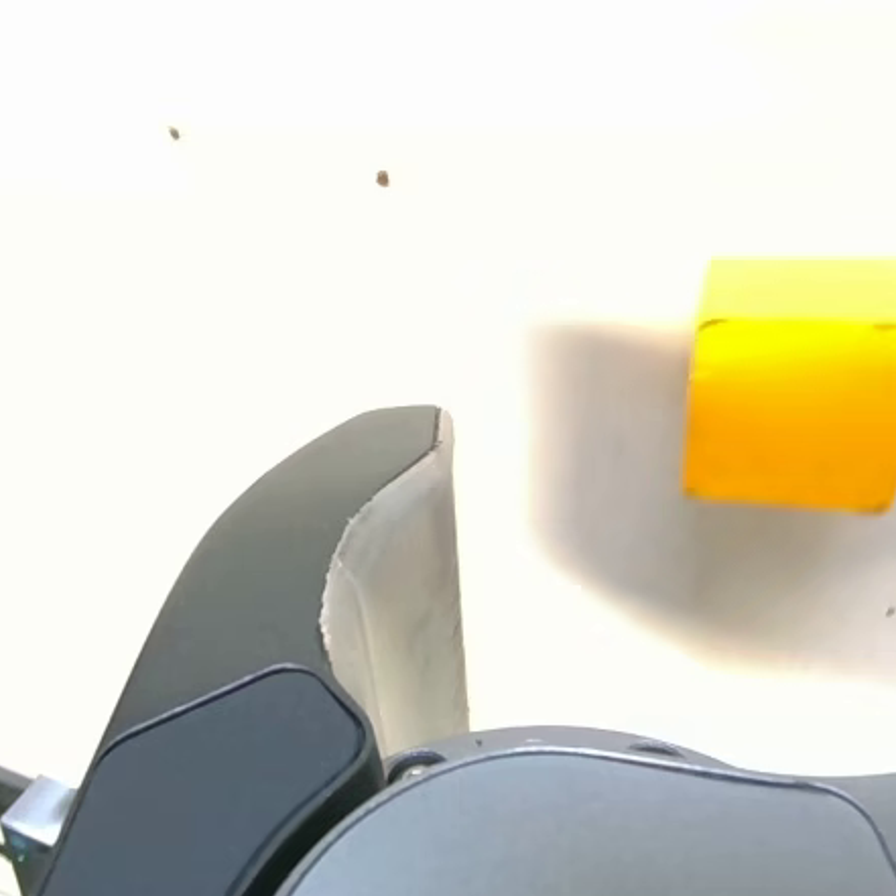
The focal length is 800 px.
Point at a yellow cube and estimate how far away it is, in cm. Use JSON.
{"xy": [807, 380], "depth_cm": 14.7}
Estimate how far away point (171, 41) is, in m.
0.193
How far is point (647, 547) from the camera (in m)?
0.224
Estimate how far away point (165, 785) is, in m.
0.067
